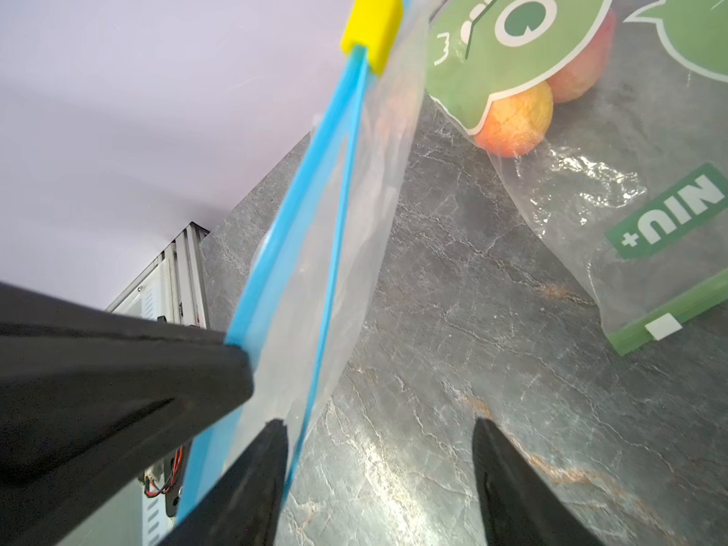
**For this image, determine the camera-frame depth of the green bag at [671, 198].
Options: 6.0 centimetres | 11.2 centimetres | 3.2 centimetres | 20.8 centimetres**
20.8 centimetres

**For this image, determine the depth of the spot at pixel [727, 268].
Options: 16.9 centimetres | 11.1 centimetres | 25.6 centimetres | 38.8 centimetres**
16.9 centimetres

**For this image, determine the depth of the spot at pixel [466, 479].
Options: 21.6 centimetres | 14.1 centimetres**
21.6 centimetres

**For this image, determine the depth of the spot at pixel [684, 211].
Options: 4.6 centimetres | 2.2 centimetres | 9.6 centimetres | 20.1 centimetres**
20.1 centimetres

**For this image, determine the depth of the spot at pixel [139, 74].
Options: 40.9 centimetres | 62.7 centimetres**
40.9 centimetres

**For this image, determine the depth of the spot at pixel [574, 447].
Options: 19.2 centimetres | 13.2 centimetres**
19.2 centimetres

